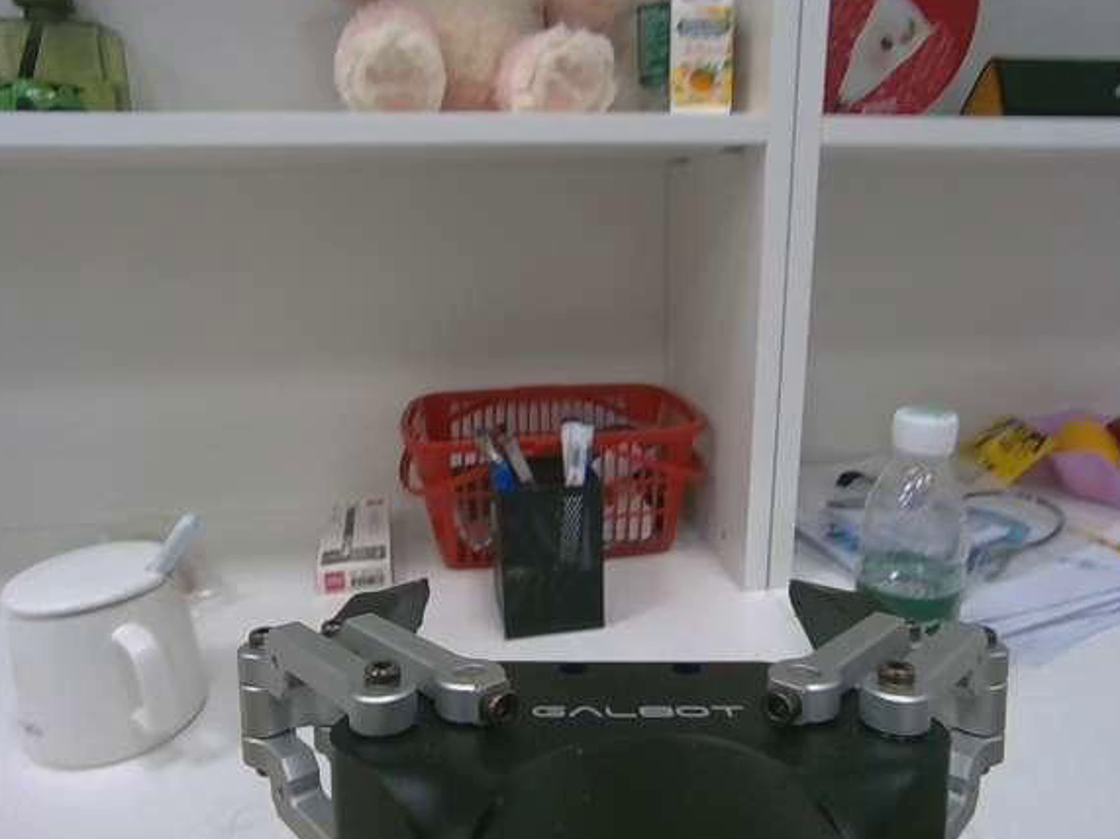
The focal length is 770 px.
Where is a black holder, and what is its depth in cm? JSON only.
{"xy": [548, 553], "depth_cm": 51.6}
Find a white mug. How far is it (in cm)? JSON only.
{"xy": [99, 649], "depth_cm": 39.6}
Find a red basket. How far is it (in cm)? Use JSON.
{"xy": [548, 457], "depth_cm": 58.4}
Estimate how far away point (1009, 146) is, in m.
0.532
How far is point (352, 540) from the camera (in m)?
0.638
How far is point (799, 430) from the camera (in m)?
0.559
